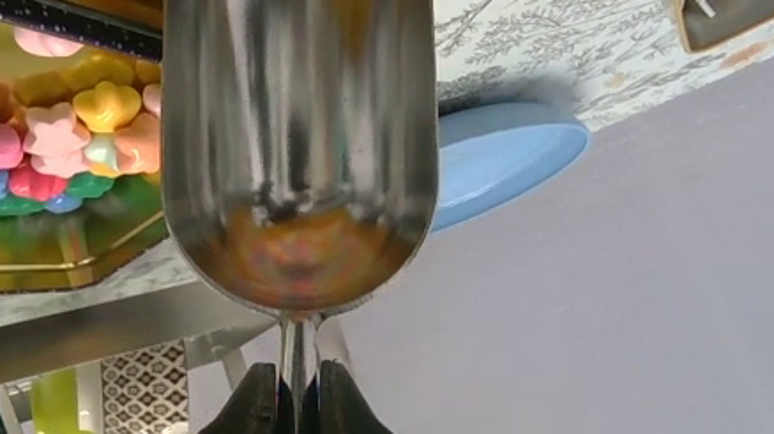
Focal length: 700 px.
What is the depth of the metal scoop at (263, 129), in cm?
12.6
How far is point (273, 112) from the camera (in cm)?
11.8
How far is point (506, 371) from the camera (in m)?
0.562
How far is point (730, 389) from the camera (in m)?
0.498
